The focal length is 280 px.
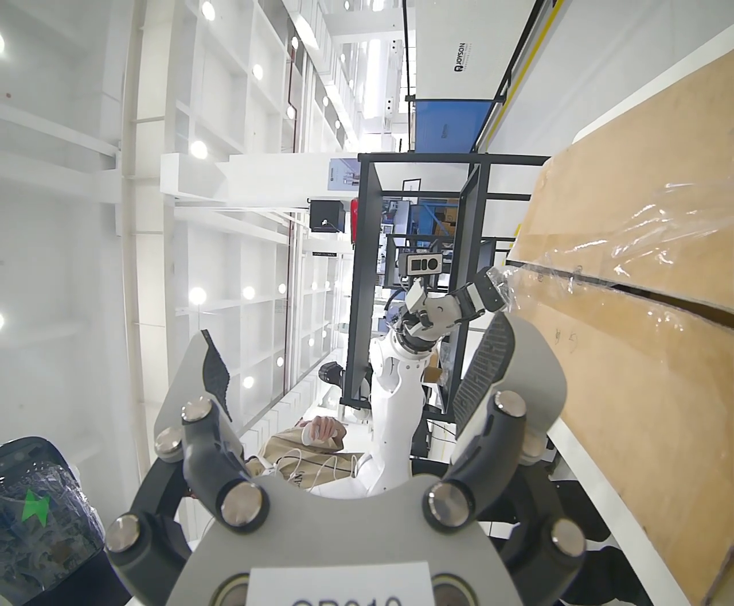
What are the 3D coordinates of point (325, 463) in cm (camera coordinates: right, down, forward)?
(-9.2, 50.9, 91.7)

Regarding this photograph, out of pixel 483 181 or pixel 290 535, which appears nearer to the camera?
pixel 290 535

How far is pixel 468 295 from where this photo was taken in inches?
15.03

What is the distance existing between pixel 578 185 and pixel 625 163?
0.054 metres

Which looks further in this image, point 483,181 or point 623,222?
point 483,181

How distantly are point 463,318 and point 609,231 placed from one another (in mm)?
236

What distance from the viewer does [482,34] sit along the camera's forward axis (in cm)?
219.6

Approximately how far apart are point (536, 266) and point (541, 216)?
0.053m

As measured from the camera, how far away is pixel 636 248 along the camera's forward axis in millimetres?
138

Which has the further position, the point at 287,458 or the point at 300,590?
the point at 287,458

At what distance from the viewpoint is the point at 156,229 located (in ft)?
8.745

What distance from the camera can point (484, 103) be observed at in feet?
9.868

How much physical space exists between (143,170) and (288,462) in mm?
3114

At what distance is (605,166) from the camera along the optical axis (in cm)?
18.1

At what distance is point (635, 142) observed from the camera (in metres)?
0.153

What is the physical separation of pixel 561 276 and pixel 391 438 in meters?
0.388

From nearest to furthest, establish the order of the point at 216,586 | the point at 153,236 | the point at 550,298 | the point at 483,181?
the point at 216,586
the point at 550,298
the point at 483,181
the point at 153,236

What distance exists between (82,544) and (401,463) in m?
0.463

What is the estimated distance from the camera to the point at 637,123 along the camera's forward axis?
0.154 meters

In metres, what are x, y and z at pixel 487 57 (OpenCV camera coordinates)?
(1.278, -2.401, 2.421)

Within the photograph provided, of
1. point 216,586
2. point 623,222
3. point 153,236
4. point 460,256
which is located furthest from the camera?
point 153,236

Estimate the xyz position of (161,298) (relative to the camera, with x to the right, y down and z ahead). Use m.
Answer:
(-1.842, -0.088, 2.648)

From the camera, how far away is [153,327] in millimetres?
2630
